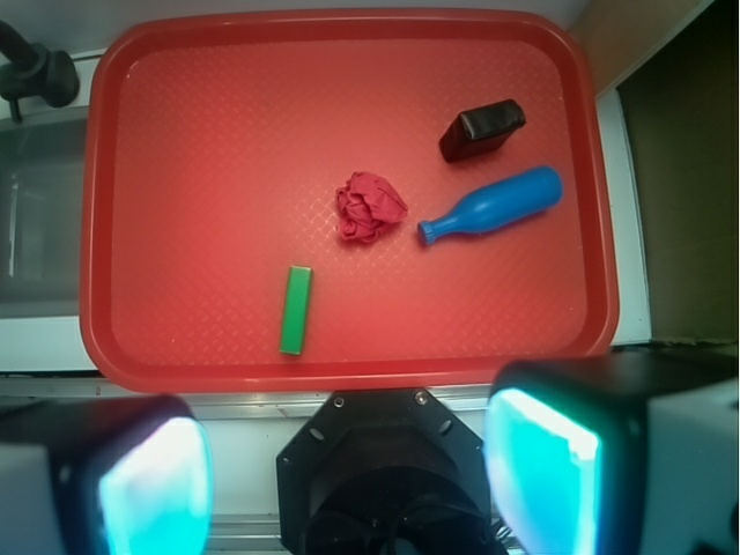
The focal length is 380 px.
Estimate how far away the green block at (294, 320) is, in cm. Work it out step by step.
Actual size ≈ 6.3 cm
Edges: (290, 354), (301, 267)
Size in pixels = √((301 − 290)² + (354 − 267)²) = 88 px
Depth = focal length × actual size ÷ size in pixels = 380 × 6.3 ÷ 88 = 27.2 cm
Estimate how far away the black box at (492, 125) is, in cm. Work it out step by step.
Actual size ≈ 6.3 cm
Edges: (440, 143), (524, 115)
Size in pixels = √((524 − 440)² + (143 − 115)²) = 89 px
Depth = focal length × actual size ÷ size in pixels = 380 × 6.3 ÷ 89 = 26.9 cm
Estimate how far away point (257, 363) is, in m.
0.286
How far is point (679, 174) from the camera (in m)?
0.266
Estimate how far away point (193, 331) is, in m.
0.286
